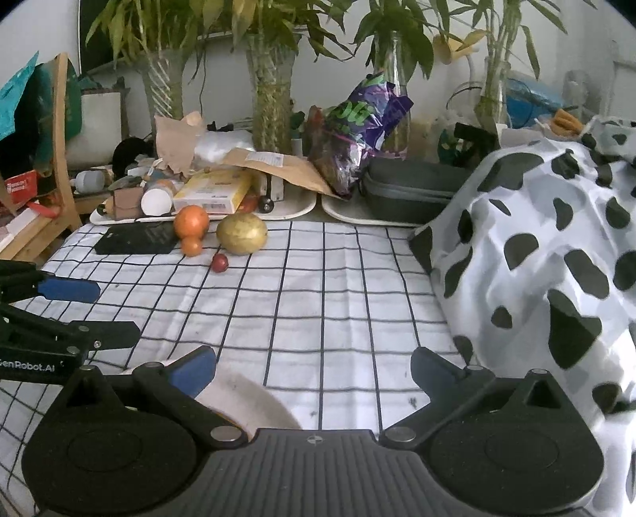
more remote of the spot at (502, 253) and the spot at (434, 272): the spot at (434, 272)
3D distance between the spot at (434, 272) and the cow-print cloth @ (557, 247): 157 millimeters
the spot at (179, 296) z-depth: 311 millimeters
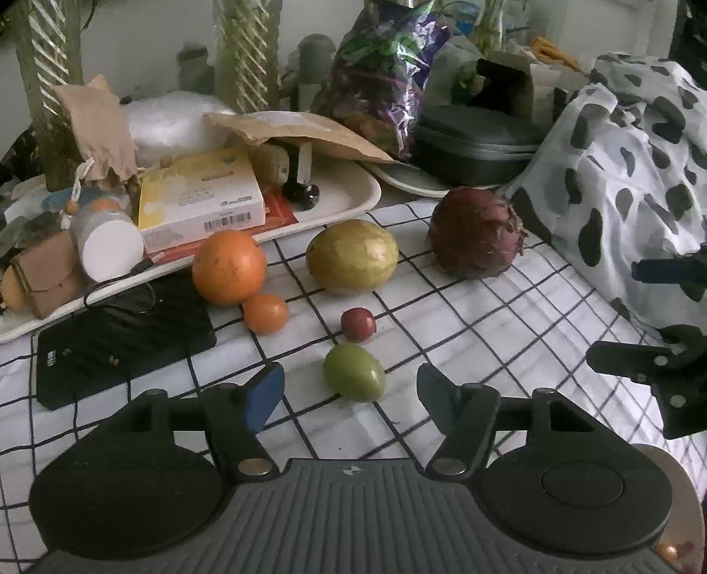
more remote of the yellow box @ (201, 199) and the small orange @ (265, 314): the yellow box
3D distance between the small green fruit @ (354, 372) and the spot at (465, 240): 126 millimeters
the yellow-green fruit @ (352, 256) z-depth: 204 millimeters
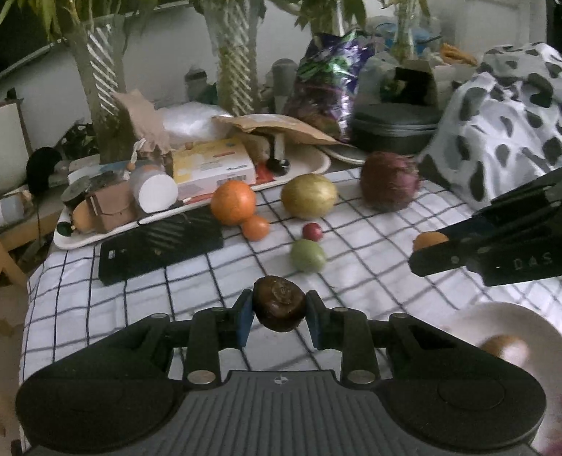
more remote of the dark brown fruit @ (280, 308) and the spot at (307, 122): the spot at (307, 122)
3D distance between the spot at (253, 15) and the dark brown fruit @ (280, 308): 445 millimeters
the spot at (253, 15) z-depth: 342 millimeters
